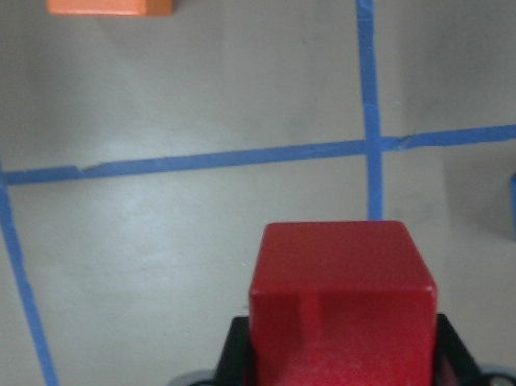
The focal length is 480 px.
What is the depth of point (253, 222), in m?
0.32
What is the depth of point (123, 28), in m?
0.29
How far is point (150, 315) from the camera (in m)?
0.34
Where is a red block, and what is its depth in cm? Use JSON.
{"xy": [343, 294], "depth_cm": 12.7}
